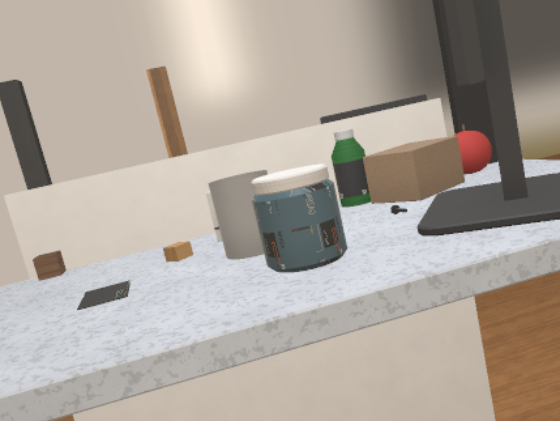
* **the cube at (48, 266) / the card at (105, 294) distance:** 24cm.
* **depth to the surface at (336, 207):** 60cm.
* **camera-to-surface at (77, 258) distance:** 119cm.
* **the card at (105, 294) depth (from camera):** 69cm.
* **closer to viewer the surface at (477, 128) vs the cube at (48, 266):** The cube at (48, 266).
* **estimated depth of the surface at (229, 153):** 122cm.
